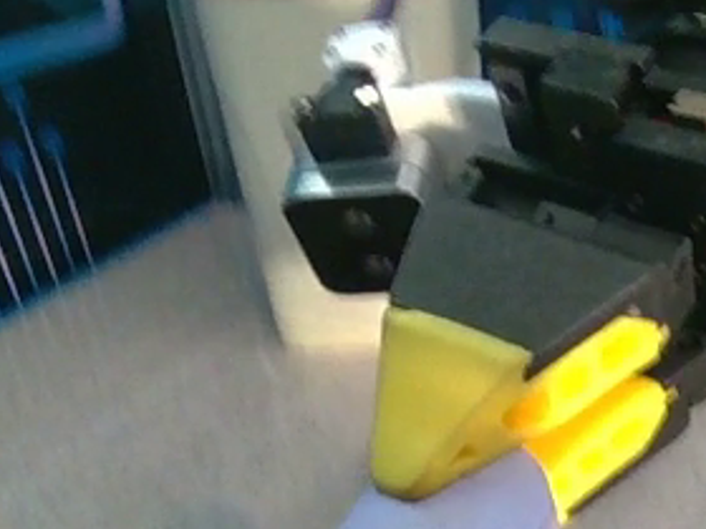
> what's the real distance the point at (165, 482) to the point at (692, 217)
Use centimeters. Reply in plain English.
About 33.4 cm.
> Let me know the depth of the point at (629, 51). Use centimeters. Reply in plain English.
I'd estimate 20.8 cm.
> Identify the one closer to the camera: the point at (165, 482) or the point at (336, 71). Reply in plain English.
The point at (336, 71) is closest.
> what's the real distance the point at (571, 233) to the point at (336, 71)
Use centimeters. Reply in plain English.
Roughly 9.8 cm in a straight line.
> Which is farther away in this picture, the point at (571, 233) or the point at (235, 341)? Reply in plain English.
The farther one is the point at (235, 341).
